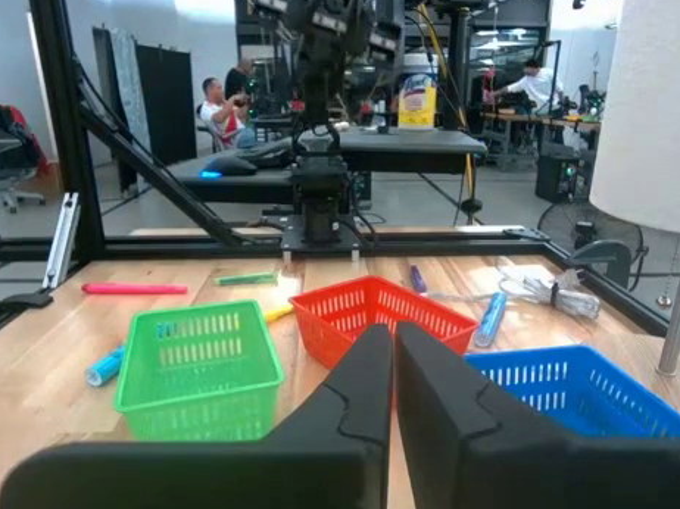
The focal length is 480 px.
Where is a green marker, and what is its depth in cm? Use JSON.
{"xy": [265, 277], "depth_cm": 67.5}
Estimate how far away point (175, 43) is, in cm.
464.9
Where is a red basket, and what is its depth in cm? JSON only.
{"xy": [362, 302], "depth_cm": 52.1}
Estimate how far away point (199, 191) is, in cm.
109.0
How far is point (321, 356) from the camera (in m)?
0.46
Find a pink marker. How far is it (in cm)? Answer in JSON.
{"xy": [91, 287], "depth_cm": 63.1}
